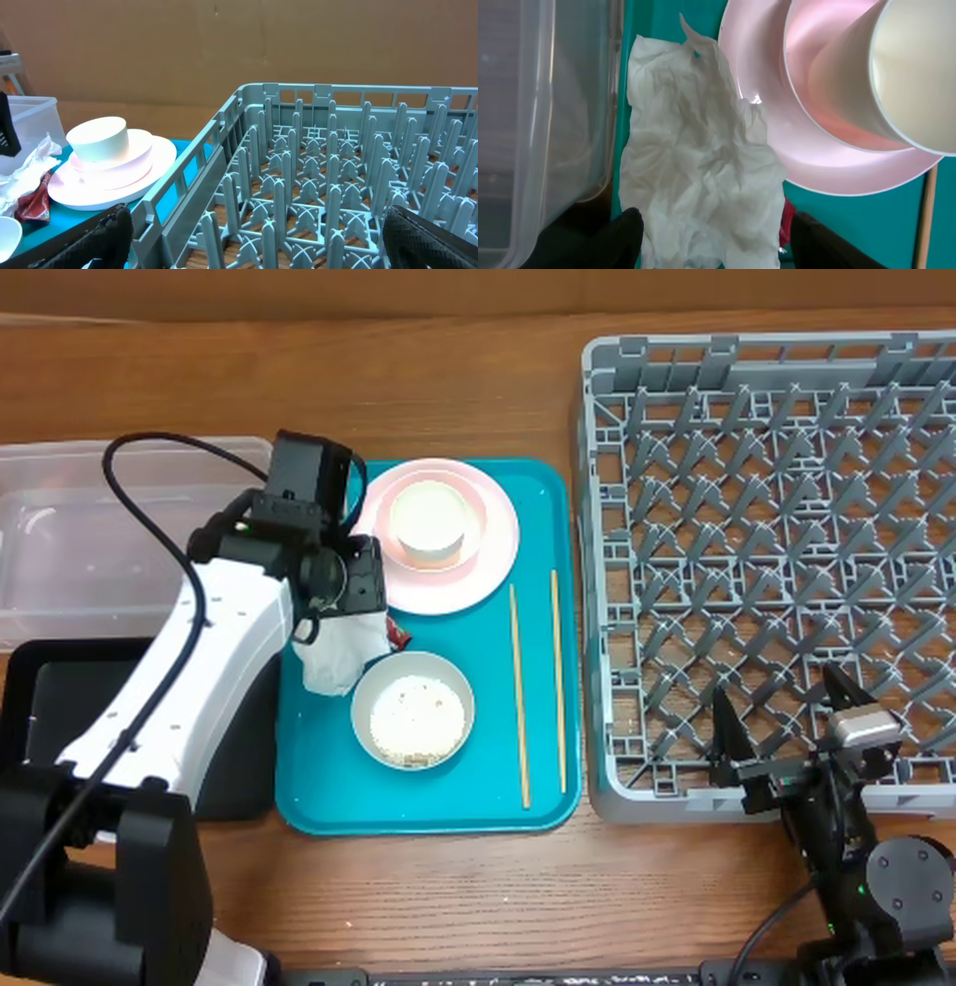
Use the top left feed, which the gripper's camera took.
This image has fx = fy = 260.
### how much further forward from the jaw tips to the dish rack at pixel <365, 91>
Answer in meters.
0.38m.

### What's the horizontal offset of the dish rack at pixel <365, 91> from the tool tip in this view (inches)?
7in right.

